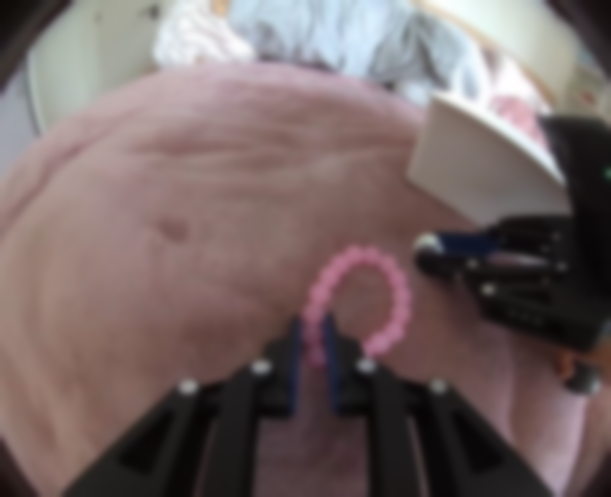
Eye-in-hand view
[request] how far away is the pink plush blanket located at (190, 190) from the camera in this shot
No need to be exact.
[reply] Around 6 in.
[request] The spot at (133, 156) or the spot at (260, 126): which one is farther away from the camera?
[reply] Farther: the spot at (260, 126)
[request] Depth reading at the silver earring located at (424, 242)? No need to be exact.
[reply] Approximately 6 in.
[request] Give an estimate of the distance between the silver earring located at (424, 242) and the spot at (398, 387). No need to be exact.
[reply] I'd say 5 in.
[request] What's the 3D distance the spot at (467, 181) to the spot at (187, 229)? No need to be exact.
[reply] 9 in
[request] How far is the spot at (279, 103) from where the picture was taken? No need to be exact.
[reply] Its depth is about 12 in.
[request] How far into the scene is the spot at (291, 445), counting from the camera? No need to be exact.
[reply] 3 in or so.
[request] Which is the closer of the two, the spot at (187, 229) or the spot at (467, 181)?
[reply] The spot at (187, 229).
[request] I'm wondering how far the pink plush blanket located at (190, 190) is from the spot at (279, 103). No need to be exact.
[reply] ~10 in
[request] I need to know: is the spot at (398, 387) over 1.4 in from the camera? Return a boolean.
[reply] true
